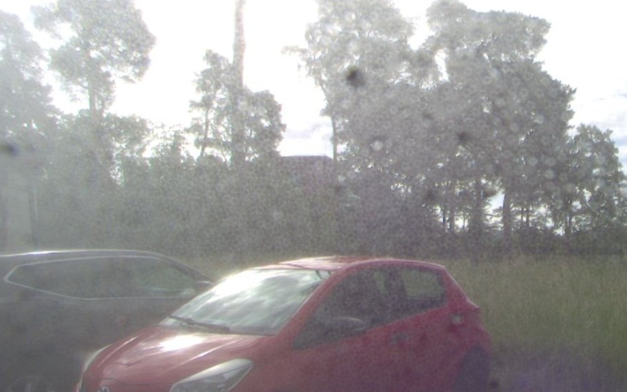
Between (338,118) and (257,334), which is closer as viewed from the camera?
(257,334)

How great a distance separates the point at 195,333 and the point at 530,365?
430 centimetres

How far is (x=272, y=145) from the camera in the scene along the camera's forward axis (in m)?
70.5

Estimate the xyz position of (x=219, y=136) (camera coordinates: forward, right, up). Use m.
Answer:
(74.48, -9.27, 5.71)

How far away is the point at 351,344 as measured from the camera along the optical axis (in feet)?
16.7

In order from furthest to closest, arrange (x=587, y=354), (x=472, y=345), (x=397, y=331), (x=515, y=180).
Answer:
(x=515, y=180)
(x=587, y=354)
(x=472, y=345)
(x=397, y=331)

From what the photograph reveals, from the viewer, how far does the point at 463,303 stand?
6.43 meters

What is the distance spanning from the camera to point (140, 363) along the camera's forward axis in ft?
15.4

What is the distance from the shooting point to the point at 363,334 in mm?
4918

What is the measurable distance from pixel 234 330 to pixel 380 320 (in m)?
1.21

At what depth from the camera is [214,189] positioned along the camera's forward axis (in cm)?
7546

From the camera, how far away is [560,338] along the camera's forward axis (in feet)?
24.1

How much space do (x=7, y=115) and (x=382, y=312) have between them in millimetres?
72965

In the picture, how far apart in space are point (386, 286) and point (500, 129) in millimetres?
50928

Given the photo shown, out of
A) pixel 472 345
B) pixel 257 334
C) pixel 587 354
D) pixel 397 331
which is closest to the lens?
pixel 257 334

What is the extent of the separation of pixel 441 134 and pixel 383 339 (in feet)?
168

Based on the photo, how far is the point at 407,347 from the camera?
5545 millimetres

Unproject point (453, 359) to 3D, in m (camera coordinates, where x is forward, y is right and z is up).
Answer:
(6.05, 1.26, -1.41)

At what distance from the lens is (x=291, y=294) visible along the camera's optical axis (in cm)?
663

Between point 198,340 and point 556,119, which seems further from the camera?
point 556,119

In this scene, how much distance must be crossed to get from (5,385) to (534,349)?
523 cm

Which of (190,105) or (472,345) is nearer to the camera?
(472,345)

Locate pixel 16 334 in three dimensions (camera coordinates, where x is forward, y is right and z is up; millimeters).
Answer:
(6031, -2347, -1090)
